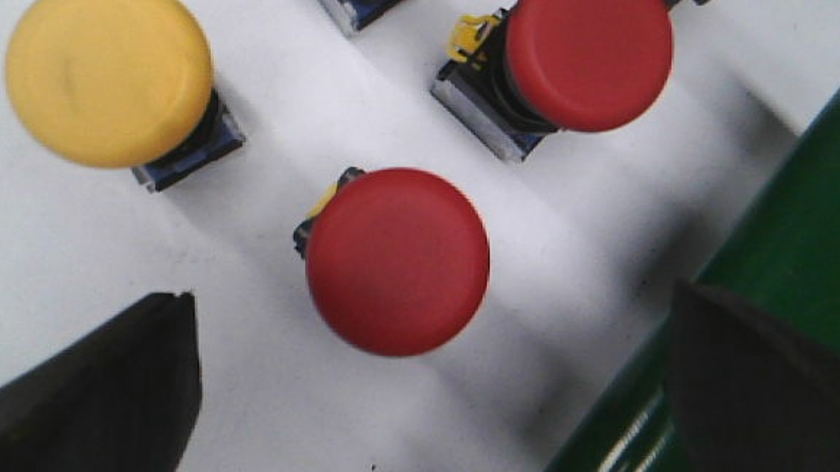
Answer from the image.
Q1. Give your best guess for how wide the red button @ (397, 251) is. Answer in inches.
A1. 1.5 inches

